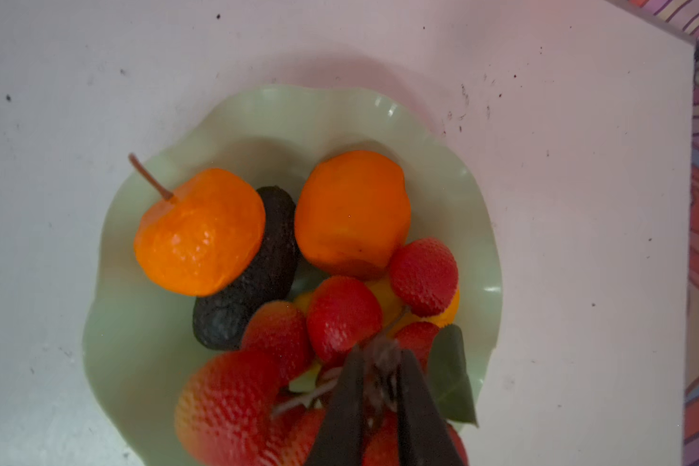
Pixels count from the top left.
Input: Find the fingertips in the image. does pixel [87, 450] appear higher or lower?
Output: Lower
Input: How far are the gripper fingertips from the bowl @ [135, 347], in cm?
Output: 14.1
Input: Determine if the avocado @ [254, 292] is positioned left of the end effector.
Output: Yep
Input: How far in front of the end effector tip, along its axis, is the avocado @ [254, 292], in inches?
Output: 2.9
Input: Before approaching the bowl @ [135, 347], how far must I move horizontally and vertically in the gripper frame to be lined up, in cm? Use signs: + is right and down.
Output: -12.1, 5.4
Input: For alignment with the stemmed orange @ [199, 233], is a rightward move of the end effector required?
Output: Nope
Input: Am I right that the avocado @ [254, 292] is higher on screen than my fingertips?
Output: Yep
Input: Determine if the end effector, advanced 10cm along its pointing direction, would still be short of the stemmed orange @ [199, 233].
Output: Nope
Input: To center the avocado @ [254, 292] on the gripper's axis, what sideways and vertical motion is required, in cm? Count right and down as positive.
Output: -6.7, 4.3
